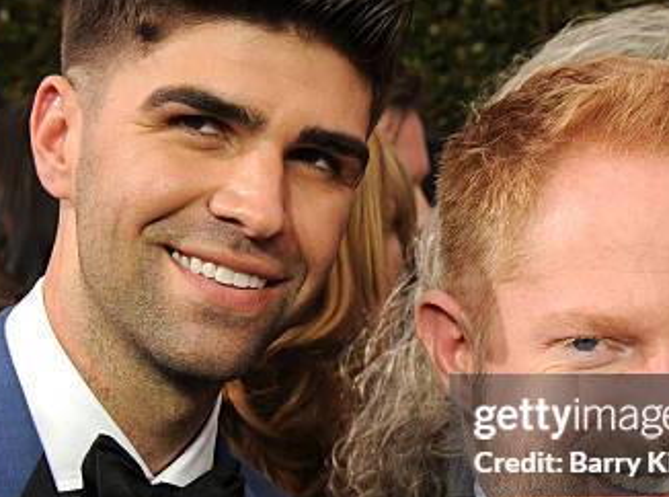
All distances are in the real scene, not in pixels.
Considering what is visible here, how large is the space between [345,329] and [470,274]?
147 centimetres

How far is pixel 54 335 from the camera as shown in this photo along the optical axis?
8.81 ft

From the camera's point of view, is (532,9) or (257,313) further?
(532,9)

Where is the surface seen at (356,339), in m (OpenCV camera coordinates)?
(0.04, 0.18, 3.60)

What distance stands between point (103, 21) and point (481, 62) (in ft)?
20.6

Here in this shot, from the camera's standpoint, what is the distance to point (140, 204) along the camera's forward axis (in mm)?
2550

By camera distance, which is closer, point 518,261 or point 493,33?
point 518,261

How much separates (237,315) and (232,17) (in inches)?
16.1

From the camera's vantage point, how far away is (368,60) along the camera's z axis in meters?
2.70

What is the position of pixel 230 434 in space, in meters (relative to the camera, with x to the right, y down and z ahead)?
(-0.21, 0.37, 3.73)

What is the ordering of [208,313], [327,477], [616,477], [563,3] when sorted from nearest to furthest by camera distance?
[616,477]
[208,313]
[327,477]
[563,3]

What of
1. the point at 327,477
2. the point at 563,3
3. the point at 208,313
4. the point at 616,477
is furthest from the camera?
the point at 563,3

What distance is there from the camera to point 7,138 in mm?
5284

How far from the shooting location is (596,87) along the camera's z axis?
7.57 ft

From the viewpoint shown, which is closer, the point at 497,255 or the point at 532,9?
the point at 497,255

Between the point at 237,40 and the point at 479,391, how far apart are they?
62 cm

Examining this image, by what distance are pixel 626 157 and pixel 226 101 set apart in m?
0.58

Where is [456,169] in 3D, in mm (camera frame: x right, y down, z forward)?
(155, -100, 2387)

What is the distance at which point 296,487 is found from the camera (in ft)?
12.3

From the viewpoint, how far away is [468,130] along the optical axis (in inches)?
95.6

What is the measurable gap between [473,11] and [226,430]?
539cm

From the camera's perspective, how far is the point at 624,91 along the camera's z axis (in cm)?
230

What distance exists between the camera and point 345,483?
339 centimetres
